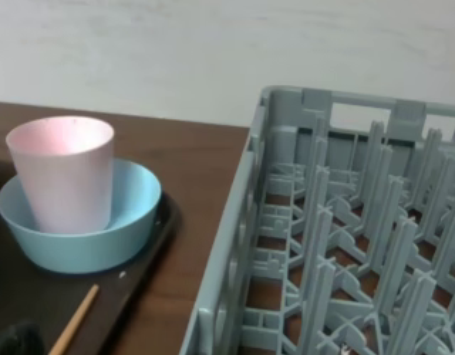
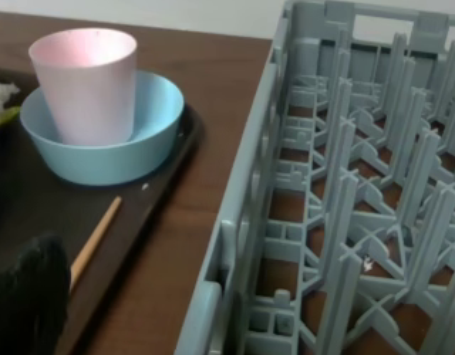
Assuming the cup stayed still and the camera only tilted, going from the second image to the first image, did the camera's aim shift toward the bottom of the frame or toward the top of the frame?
toward the top of the frame
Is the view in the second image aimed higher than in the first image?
no
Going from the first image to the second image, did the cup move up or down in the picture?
up
